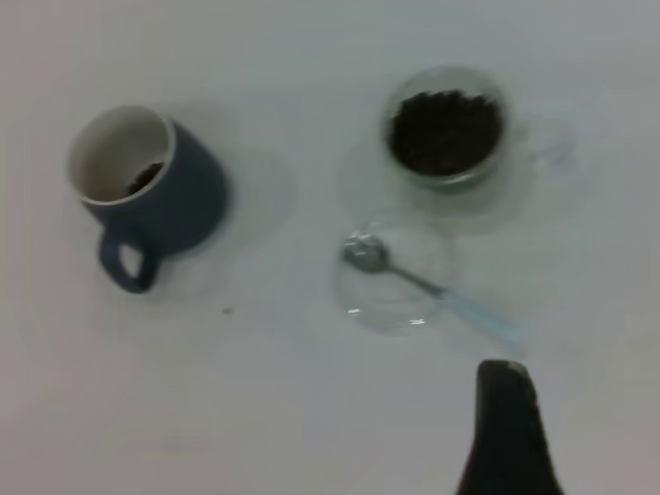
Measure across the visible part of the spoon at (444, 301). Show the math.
True size ≈ 13.7 cm
Edges: (346, 240), (514, 344)
Apparent size = √((514 - 346)² + (344 - 240)²) = 198 px
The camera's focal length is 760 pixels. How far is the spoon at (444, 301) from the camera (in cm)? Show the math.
Distance from the camera = focal length · true size / apparent size = 760 · 13.7 / 198 = 52.6 cm
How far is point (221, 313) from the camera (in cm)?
54.3
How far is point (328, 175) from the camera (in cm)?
57.6
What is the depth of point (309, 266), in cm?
54.4
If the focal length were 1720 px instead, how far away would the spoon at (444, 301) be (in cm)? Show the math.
Distance from the camera = focal length · true size / apparent size = 1720 · 13.7 / 198 = 119.0 cm
